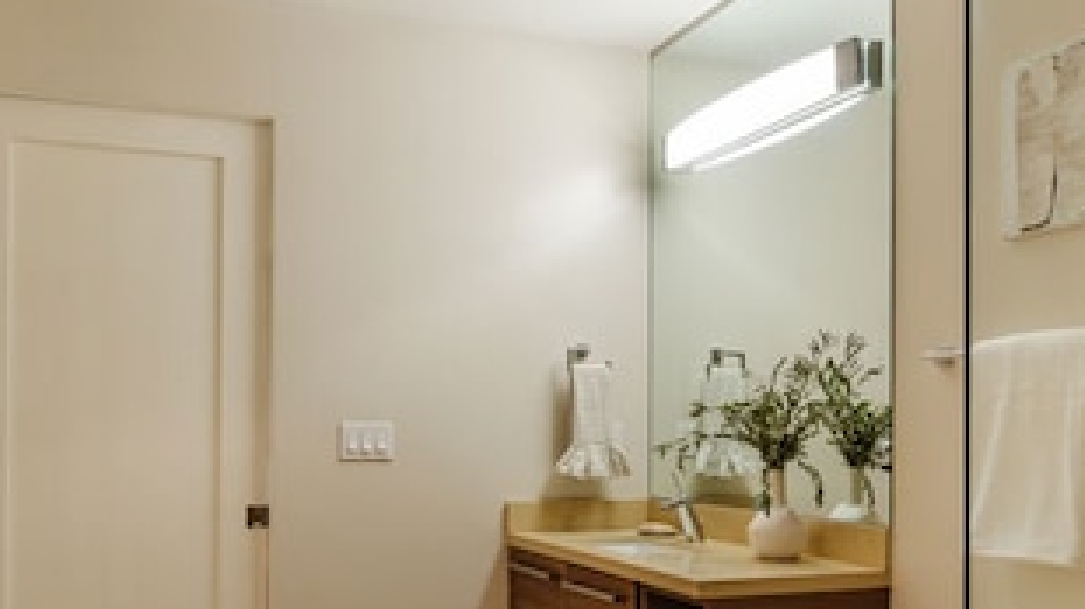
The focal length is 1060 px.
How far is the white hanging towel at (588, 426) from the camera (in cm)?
341.2
